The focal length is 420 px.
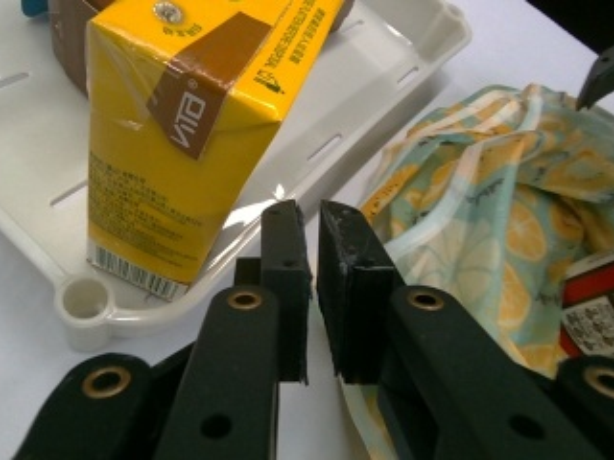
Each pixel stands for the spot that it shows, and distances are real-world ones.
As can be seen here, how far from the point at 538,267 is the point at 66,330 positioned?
0.260 m

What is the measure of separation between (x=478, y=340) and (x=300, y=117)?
0.649 ft

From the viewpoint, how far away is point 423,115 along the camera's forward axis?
0.300m

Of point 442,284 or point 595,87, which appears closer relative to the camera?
point 442,284

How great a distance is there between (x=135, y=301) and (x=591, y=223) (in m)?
0.293

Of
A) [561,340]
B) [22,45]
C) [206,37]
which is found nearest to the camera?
[206,37]

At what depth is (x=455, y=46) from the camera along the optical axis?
0.925 ft

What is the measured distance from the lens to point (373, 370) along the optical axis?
8.7cm

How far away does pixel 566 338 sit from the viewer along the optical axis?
237 millimetres

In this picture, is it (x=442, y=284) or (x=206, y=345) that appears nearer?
(x=206, y=345)

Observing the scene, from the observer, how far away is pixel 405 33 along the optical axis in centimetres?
32.9

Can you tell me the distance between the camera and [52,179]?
0.164 meters

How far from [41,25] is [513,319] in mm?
292

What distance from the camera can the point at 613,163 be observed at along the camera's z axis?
0.270m

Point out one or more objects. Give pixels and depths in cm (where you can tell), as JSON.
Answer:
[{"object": "yellow juice carton", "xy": [190, 144]}, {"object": "white tray", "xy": [85, 299], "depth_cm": 12.0}]

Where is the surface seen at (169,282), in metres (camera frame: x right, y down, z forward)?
(-0.049, 0.019, 0.143)

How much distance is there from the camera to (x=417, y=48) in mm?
328

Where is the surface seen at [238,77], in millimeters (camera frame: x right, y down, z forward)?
(-14, -30, 82)
